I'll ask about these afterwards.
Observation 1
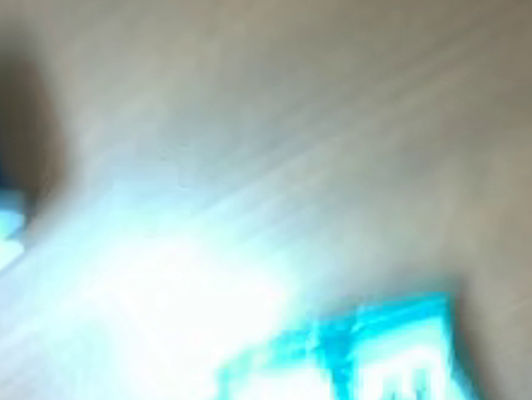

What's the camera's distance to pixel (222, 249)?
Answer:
434 mm
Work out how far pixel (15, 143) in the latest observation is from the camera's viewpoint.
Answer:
501 mm
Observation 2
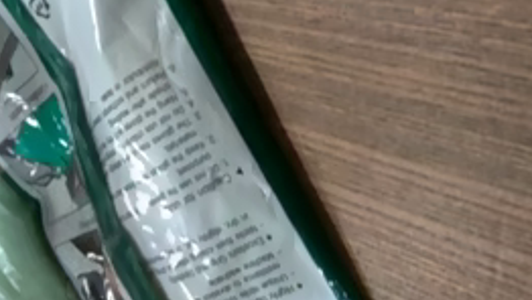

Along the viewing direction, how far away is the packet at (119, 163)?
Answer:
185 mm
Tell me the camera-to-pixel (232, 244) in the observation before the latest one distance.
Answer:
431 mm
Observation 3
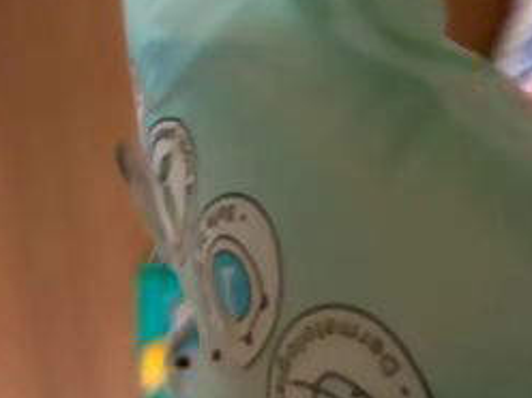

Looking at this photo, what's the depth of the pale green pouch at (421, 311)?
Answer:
58 mm
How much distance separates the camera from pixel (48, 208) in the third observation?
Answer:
378 mm
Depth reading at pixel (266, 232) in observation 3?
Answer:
65 mm
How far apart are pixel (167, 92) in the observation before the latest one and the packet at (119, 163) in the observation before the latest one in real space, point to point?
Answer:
29 mm
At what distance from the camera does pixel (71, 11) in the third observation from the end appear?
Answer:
471 mm
